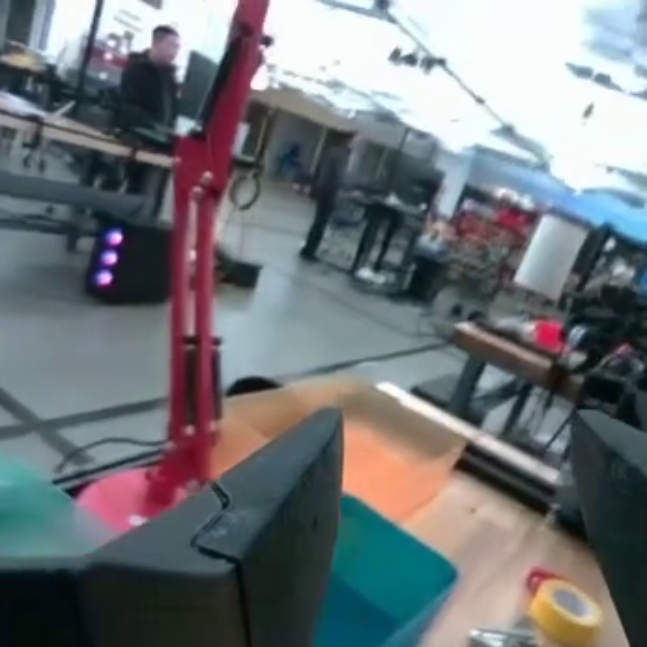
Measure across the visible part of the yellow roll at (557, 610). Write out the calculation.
Actual span ≈ 6.2 cm
Edge pixels: (533, 598), (598, 631)
Span in the image = √((598 - 533)² + (631 - 598)²) = 73 px
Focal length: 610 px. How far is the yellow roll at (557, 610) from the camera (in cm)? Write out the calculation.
Distance from the camera = focal length · actual span / span in the image = 610 · 6.2 / 73 = 51.8 cm
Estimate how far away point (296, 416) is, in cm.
73.1
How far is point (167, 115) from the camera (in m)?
3.77
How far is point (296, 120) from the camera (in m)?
5.18
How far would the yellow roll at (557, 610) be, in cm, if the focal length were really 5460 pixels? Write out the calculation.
Distance from the camera = focal length · actual span / span in the image = 5460 · 6.2 / 73 = 463.7 cm
